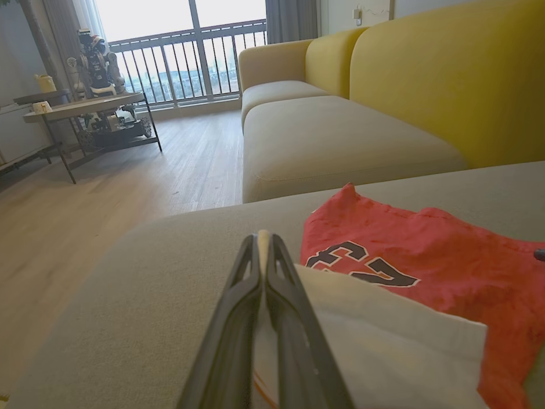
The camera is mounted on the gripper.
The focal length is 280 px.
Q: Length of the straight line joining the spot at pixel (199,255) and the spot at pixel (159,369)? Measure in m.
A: About 0.161m
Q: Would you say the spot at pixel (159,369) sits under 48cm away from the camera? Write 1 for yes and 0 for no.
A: 1
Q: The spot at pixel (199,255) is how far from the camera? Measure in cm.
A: About 37.9cm
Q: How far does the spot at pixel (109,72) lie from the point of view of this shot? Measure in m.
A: About 2.545m
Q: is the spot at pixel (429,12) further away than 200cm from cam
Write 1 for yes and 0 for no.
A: 0
